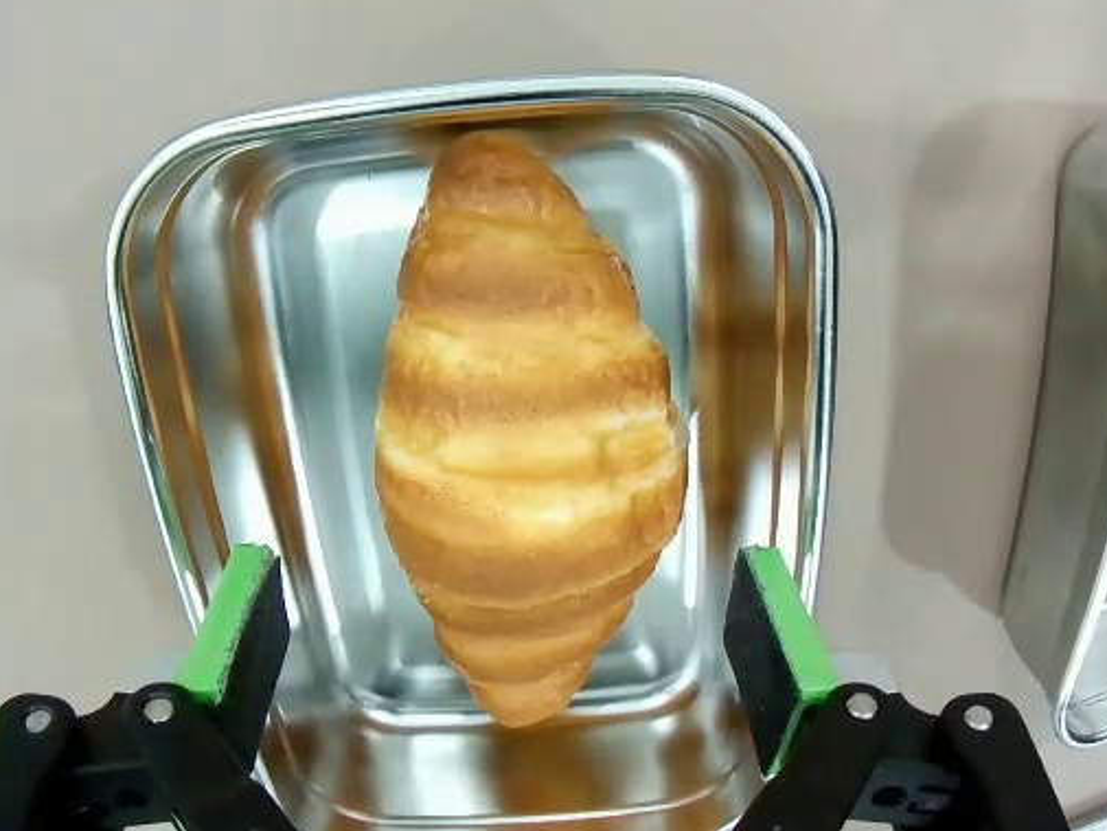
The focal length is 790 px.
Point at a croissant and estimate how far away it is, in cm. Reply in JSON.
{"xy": [529, 435], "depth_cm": 14.8}
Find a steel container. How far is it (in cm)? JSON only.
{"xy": [165, 369], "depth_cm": 14.5}
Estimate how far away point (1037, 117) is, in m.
0.170
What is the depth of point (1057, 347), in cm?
18.1
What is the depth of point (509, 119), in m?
0.162
